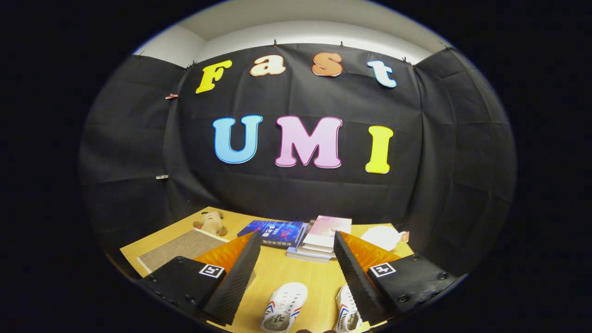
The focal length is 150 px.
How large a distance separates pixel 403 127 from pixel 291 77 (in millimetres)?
811

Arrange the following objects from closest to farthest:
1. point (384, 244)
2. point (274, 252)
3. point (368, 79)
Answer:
point (384, 244)
point (274, 252)
point (368, 79)

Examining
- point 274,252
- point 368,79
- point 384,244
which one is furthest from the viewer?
point 368,79

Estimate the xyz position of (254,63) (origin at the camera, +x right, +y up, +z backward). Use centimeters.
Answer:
(-33.3, 91.1, -78.4)

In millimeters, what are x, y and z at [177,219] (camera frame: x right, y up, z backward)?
(-1022, -452, -903)

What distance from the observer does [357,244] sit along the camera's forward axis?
107 mm

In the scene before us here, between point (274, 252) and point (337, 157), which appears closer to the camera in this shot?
point (274, 252)

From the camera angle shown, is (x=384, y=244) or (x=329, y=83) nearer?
(x=384, y=244)

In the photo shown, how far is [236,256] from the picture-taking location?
88mm

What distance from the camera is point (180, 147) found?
91.9 centimetres

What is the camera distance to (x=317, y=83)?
786 mm

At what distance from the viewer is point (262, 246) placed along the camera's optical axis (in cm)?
55.7

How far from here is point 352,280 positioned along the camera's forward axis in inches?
2.80

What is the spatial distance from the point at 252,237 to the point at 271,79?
102.3 cm

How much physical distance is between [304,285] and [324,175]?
2.101 feet

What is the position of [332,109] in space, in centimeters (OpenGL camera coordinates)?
(18.7, 41.6, -79.8)

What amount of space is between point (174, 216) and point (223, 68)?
1429 millimetres

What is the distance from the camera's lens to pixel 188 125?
34.76 inches

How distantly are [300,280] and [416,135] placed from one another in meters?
1.11

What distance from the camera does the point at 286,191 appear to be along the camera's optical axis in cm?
86.9

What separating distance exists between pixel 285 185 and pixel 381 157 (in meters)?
0.60

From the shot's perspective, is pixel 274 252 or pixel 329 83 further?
pixel 329 83

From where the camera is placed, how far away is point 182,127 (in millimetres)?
890
